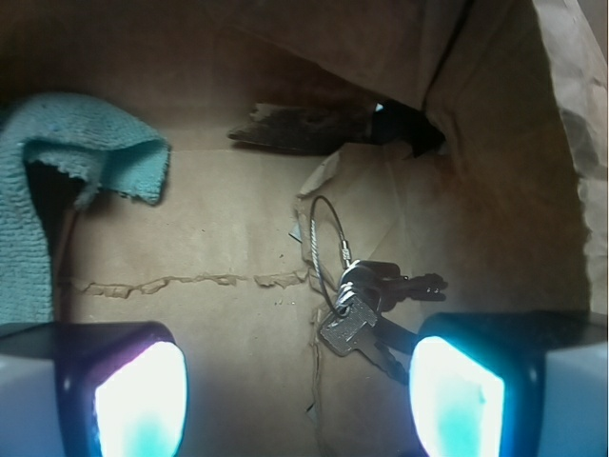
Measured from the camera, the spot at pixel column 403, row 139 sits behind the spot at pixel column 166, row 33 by 3 centimeters.
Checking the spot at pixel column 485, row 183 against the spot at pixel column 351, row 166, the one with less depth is the spot at pixel column 485, row 183.
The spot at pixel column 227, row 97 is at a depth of 15 centimeters.
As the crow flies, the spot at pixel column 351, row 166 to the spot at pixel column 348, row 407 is 11 centimeters.
